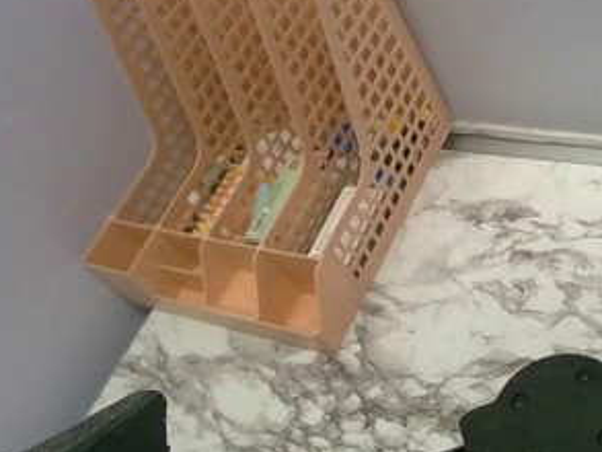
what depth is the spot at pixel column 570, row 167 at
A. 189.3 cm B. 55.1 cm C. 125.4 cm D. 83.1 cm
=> D
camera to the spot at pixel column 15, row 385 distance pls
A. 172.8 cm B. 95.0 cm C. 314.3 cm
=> B
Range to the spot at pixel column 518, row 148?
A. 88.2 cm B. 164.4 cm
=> A
